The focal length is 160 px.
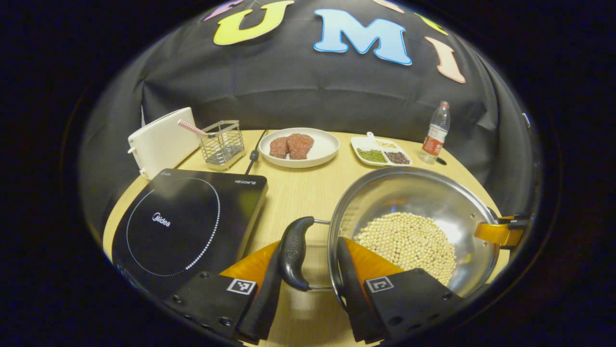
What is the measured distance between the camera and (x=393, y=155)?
378 mm

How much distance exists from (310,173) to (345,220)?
180 mm

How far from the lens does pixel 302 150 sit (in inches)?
15.31

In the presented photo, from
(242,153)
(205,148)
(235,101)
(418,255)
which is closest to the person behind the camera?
(418,255)

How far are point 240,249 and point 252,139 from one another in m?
0.440

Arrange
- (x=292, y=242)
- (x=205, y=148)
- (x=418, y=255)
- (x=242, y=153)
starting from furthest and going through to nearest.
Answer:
1. (x=242, y=153)
2. (x=205, y=148)
3. (x=418, y=255)
4. (x=292, y=242)

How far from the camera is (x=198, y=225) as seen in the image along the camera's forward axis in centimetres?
15.5

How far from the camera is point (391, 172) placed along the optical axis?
20.8 centimetres

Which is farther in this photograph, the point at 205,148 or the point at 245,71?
the point at 245,71

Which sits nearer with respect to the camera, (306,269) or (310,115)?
(306,269)

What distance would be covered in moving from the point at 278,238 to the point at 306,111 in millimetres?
479

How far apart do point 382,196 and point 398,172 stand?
50mm

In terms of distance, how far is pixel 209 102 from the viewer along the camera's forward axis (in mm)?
474

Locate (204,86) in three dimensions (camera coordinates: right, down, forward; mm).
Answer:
(-421, -417, 417)

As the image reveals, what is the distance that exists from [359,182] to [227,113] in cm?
59.3

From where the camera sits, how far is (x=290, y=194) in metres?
0.285

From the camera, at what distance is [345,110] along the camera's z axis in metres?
0.493

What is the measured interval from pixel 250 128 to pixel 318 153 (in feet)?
1.126

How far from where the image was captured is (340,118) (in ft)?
1.688

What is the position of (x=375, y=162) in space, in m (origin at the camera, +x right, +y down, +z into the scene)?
(0.162, -0.036, 0.342)

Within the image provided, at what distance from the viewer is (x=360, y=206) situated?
0.660 feet

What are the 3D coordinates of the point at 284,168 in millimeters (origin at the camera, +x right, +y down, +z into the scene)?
(-54, -19, 352)
